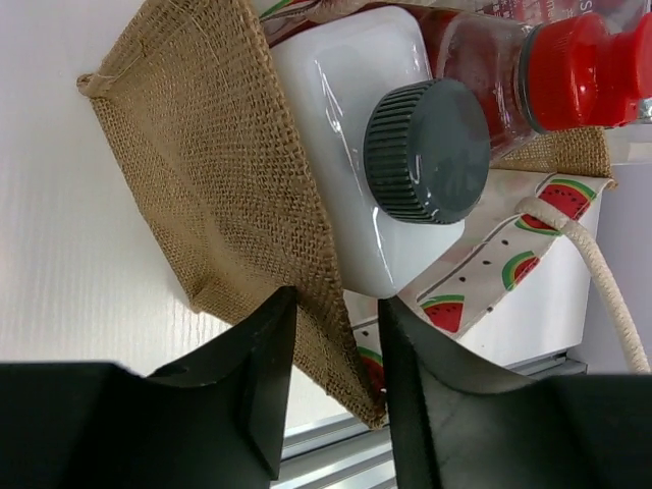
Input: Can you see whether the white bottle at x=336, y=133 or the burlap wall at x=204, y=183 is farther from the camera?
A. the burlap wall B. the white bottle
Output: A
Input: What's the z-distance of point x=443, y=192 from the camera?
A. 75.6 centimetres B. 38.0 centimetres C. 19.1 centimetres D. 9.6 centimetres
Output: D
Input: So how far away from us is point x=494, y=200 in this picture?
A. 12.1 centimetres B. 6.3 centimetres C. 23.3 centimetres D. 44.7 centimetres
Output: C
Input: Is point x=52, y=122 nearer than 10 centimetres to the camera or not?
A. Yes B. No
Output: B
